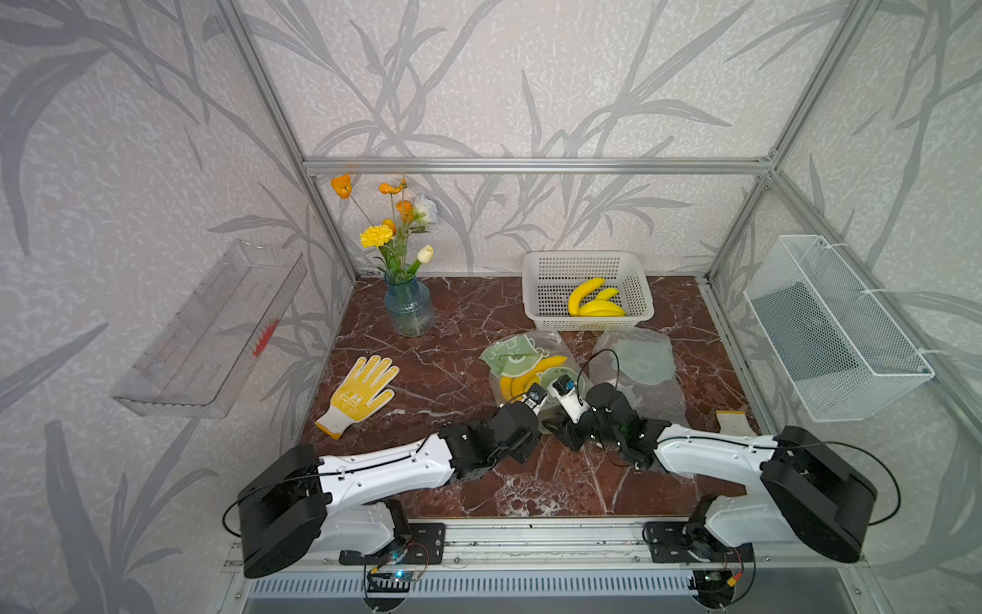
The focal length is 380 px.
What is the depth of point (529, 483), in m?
0.829
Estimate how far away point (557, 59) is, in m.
0.800
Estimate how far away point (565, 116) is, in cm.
89.4
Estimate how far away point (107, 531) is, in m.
0.528
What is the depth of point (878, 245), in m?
0.712
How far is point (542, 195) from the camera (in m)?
1.054
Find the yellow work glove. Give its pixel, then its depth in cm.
(362, 392), 95.9 cm
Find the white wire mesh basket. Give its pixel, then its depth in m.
(863, 369), 0.600 m
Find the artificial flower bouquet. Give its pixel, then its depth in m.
(399, 260), 0.974 m
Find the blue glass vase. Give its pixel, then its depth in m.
(410, 307), 1.003 m
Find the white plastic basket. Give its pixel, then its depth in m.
(551, 277), 1.200 m
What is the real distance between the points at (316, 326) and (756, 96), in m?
1.248
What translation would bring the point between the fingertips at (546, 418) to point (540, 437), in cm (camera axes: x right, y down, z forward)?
-2.1, -0.4, -13.5
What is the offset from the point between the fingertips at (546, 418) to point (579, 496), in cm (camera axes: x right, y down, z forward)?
6.7, 15.5, -4.1
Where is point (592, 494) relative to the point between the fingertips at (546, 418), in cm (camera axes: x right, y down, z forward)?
9.5, 15.1, -3.9
